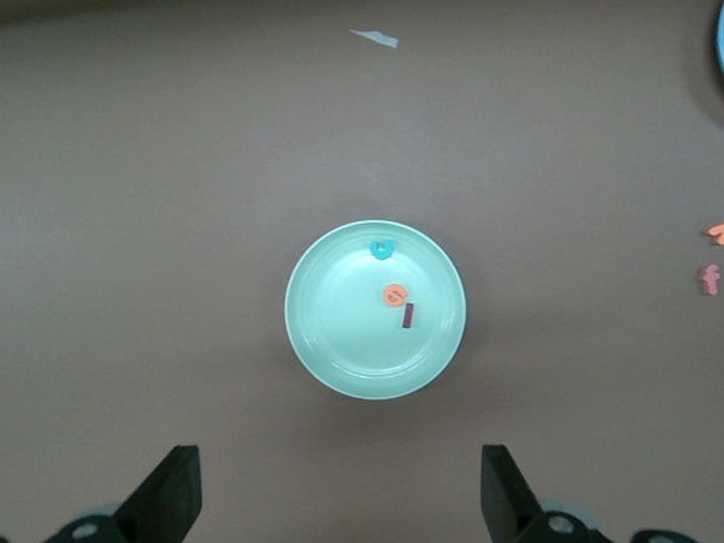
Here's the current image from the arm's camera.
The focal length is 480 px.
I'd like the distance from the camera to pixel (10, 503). 58.3 cm
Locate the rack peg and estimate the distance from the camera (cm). Rack peg not visible
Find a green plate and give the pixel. (338, 345)
